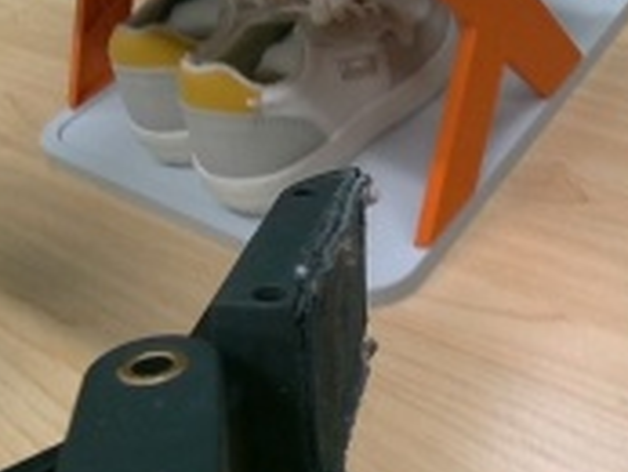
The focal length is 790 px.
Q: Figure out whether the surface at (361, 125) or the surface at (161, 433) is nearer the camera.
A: the surface at (161, 433)
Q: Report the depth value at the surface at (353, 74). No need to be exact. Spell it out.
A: fourteen inches
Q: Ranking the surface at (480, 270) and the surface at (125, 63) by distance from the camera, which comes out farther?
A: the surface at (125, 63)
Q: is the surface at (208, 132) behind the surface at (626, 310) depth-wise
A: yes
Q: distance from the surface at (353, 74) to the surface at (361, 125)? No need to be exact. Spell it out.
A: one inch
